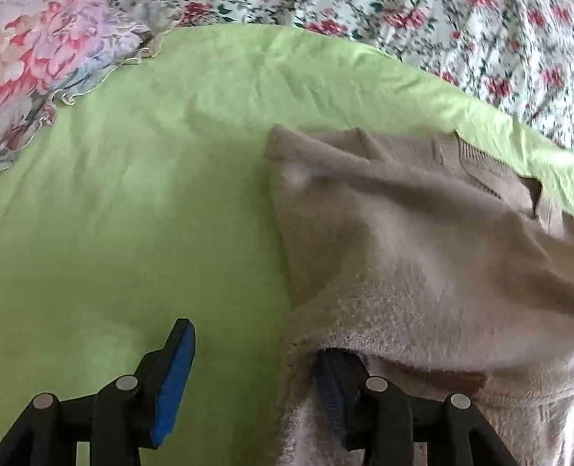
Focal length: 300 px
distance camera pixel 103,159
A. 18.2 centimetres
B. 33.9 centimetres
A. 18.2 centimetres
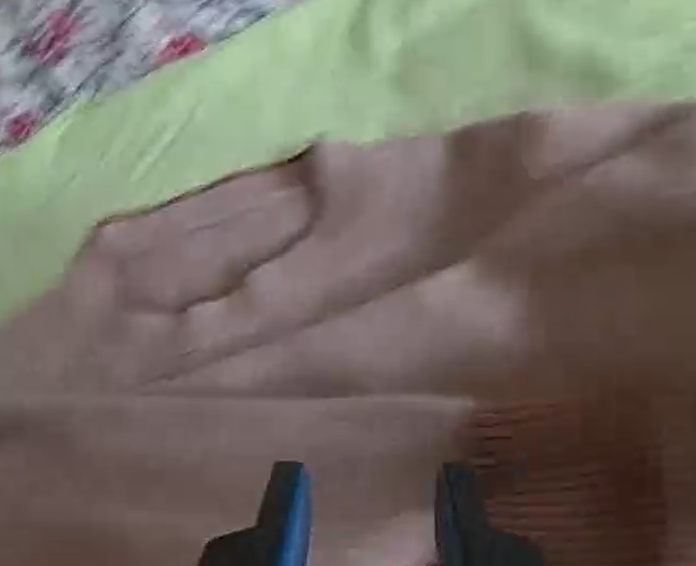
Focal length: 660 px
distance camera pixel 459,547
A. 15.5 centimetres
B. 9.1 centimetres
B. 9.1 centimetres
